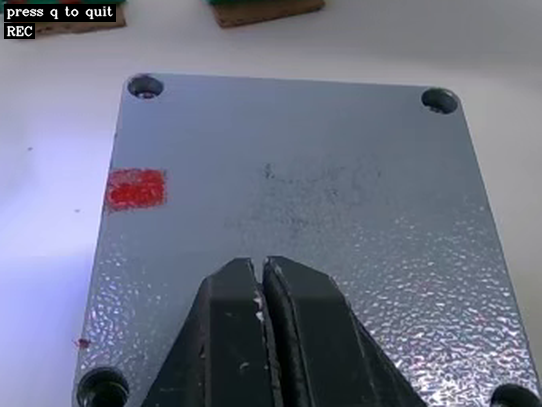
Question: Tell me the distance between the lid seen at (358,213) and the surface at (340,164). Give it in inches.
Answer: around 0.5 inches

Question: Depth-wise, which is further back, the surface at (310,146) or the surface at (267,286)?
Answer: the surface at (310,146)

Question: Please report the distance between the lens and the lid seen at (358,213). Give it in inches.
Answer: around 4.6 inches

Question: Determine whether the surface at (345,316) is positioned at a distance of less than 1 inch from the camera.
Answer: no

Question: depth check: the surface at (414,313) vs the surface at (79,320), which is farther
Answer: the surface at (79,320)

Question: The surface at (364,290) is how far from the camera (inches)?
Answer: around 4.2 inches

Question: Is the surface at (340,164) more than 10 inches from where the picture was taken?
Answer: no

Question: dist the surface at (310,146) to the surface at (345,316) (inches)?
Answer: around 2.0 inches

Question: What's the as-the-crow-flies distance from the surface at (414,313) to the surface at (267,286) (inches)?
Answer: around 1.0 inches

